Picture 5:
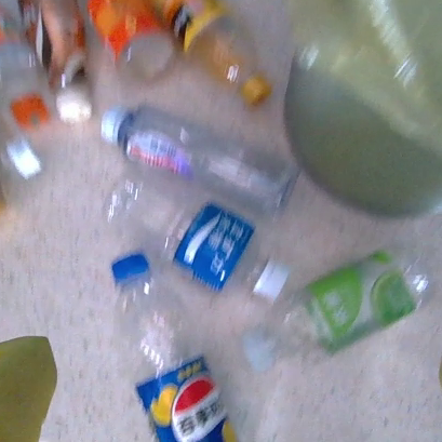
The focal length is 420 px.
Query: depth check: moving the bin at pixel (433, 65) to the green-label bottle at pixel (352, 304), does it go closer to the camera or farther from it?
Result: farther
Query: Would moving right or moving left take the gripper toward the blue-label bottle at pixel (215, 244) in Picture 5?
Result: left
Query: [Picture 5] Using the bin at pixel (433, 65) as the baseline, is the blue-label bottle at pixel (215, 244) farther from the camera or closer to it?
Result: farther
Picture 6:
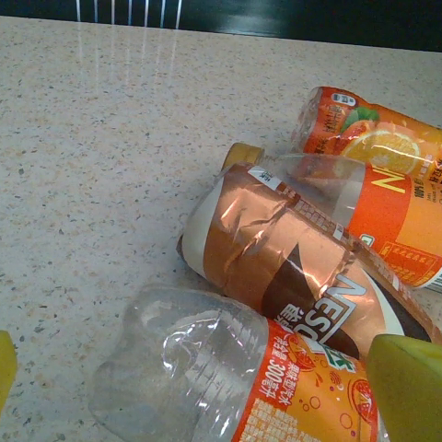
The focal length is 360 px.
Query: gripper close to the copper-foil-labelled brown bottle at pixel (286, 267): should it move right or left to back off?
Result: left
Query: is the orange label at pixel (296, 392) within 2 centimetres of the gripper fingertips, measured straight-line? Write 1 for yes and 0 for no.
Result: 0
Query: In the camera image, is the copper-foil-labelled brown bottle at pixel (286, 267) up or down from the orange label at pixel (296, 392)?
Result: up
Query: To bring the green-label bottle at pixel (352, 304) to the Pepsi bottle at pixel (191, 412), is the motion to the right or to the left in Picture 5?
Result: left
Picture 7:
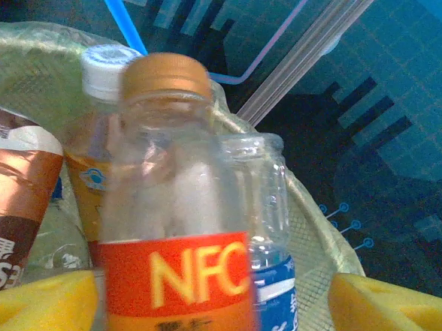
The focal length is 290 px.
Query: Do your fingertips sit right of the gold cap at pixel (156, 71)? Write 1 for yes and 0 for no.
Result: 1
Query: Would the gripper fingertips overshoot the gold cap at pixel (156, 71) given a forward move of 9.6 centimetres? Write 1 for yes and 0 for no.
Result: 1
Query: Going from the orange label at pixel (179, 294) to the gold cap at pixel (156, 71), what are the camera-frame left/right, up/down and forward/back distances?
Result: 1.0 centimetres left / 7.7 centimetres up / 1.6 centimetres forward
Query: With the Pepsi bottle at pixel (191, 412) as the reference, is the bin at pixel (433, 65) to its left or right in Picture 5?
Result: right
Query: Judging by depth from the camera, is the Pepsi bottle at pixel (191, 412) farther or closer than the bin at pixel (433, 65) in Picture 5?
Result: farther
